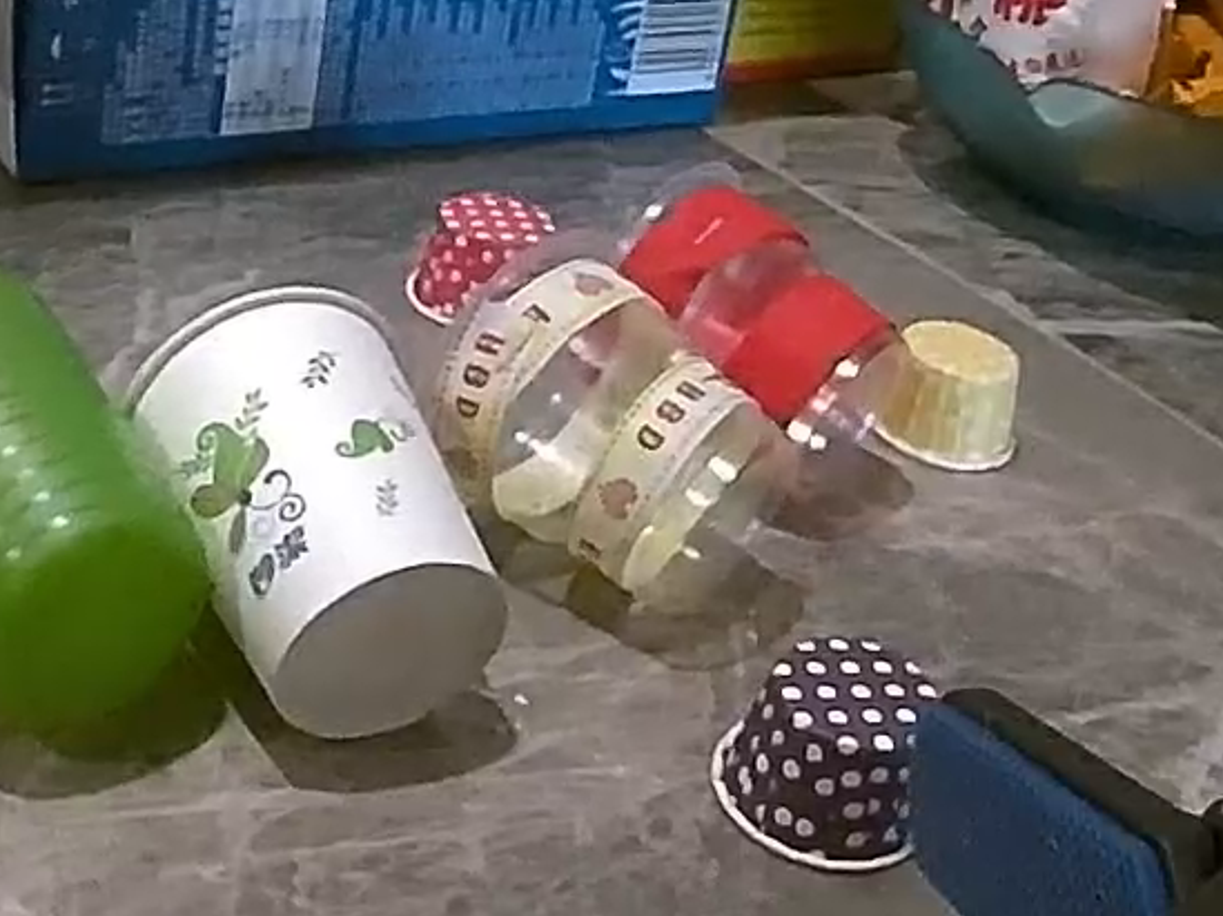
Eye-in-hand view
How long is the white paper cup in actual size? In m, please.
0.096

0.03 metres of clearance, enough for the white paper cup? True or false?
False

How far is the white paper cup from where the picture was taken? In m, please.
0.310

